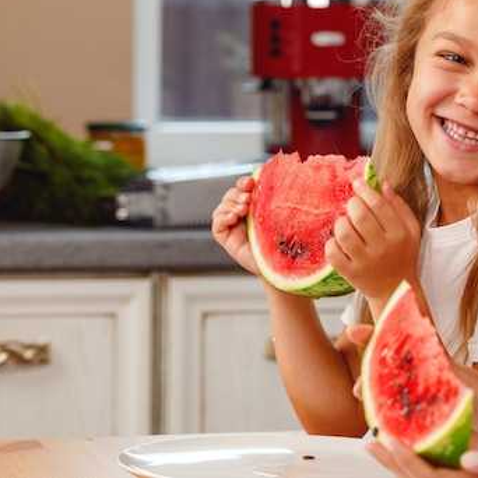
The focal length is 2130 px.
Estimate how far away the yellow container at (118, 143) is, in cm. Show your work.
Edges: (88, 139), (144, 139)
True size ≈ 6.9 cm
Size in the image = 144 − 88 = 56 px
Depth = focal length × true size / size in the image = 2130 × 6.9 / 56 = 262.4 cm
